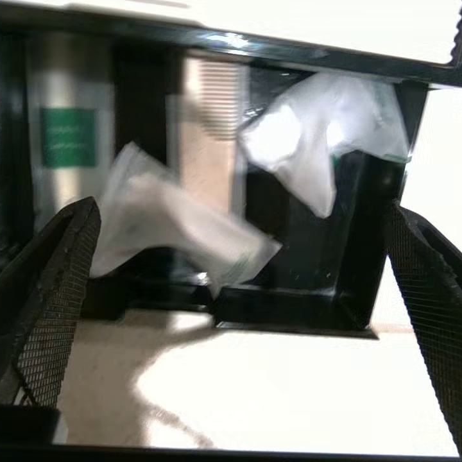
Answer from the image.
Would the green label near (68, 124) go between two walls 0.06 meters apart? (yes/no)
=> Yes
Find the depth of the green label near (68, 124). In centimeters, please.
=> 19.6
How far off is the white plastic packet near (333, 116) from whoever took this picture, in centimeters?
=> 19.3
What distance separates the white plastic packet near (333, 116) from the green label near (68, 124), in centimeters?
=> 12.3
